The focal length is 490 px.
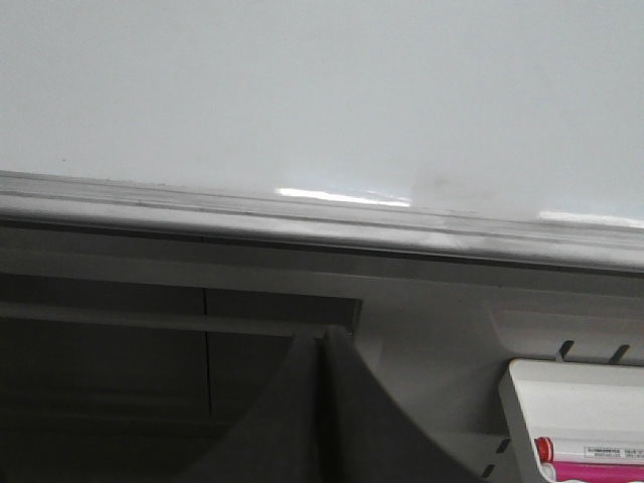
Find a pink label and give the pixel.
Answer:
(604, 472)

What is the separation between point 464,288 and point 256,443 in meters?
0.244

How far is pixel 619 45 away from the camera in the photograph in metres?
0.237

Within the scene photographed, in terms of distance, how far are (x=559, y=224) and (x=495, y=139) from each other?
5.2 centimetres

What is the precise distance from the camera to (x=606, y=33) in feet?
0.774

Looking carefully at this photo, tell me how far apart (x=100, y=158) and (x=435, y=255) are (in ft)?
0.533

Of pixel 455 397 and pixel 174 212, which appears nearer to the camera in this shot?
pixel 174 212

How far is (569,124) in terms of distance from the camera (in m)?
0.238

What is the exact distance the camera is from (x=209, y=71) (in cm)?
22.8

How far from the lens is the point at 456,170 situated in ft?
0.777

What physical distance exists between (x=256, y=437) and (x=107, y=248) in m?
0.197

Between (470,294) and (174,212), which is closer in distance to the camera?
(174,212)

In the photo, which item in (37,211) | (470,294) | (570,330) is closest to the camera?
(37,211)

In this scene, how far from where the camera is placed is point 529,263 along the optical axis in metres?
0.241

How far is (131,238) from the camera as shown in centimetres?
23.4

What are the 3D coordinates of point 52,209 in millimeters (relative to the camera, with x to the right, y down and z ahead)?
(-120, -9, 218)

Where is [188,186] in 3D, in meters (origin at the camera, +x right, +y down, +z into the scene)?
(-0.064, -0.021, 0.229)

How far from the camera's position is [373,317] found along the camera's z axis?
31.8cm
